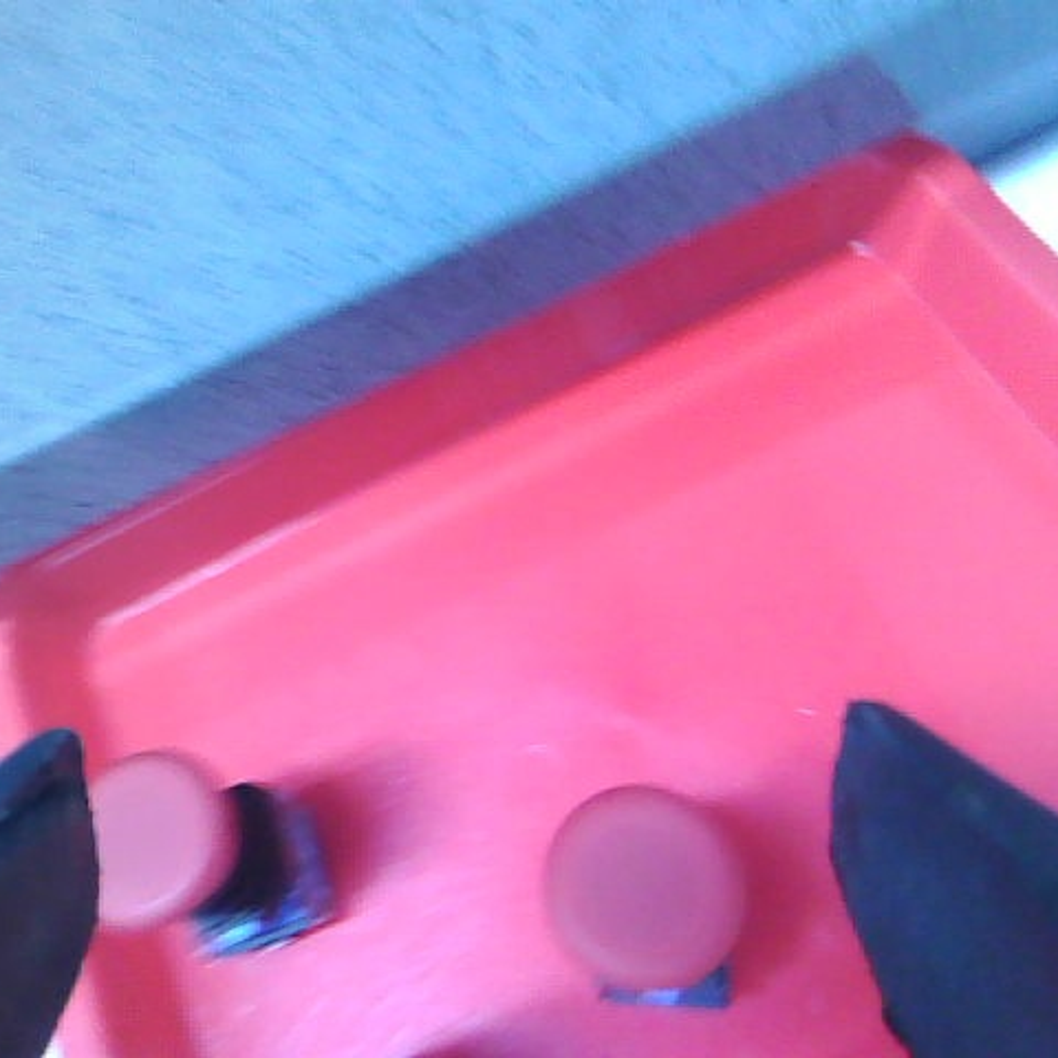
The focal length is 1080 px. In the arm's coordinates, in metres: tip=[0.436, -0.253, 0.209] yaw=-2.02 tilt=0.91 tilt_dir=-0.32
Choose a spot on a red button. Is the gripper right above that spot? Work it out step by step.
Red button: at (646, 891)
Spot straight below the gripper: (578, 958)
Offset right in the image ≈ 0.014 m
Offset up in the image ≈ 0.011 m
Image right, in the arm's axes = (cos(yaw), sin(yaw)) = (cos(-2.02), sin(-2.02)) = (-0.434, -0.901)
Image up, in the arm's axes = (-sin(yaw), cos(yaw)) = (0.901, -0.434)
Move = offset right * image right + offset up * image up = 0.014 * (-0.434, -0.901) + 0.011 * (0.901, -0.434) = (0.004, -0.017) m
Goal = tip + move = (0.436, -0.253) + (0.004, -0.017) = (0.440, -0.270) m
Distance to move = sqrt(0.004^2 + (-0.017)^2) = 0.017 m
Lined up (within 0.02 m)? 0.017 < 0.02, so yes
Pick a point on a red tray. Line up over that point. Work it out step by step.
Red tray: at (827, 457)
Spot straight below the gripper: (578, 958)
Offset right in the image ≈ 0.077 m
Offset up in the image ≈ 0.142 m
Image right, in the arm's axes = (cos(yaw), sin(yaw)) = (cos(-2.02), sin(-2.02)) = (-0.434, -0.901)
Image up, in the arm's axes = (-sin(yaw), cos(yaw)) = (0.901, -0.434)
Move = offset right * image right + offset up * image up = 0.077 * (-0.434, -0.901) + 0.142 * (0.901, -0.434) = (0.095, -0.131) m
Goal = tip + move = (0.436, -0.253) + (0.095, -0.131) = (0.531, -0.384) m
Distance to move = sqrt(0.095^2 + (-0.131)^2) = 0.162 m
Lined up before the move (within 0.02 m)? 0.162 >= 0.02, so no
